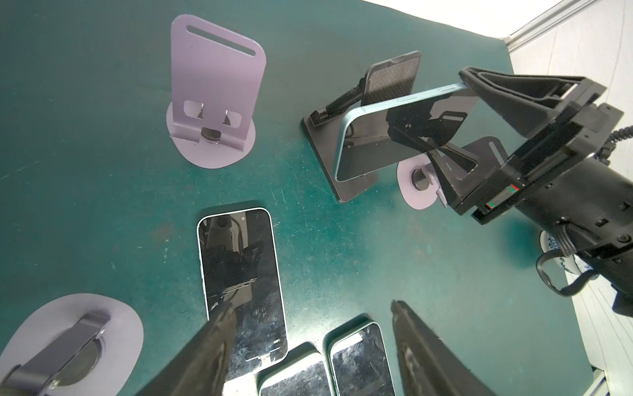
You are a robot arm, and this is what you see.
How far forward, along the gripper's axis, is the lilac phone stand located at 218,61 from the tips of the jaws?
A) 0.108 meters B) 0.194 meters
A
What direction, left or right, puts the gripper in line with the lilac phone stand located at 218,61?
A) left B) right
A
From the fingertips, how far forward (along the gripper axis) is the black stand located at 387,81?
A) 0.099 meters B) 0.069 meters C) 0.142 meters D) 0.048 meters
C
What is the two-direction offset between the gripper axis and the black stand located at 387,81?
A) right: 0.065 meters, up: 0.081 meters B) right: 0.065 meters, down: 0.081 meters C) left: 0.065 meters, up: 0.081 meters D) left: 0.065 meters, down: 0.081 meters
A
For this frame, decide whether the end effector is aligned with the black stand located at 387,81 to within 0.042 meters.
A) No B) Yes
A
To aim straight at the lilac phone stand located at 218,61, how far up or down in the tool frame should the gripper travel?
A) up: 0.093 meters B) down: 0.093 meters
A
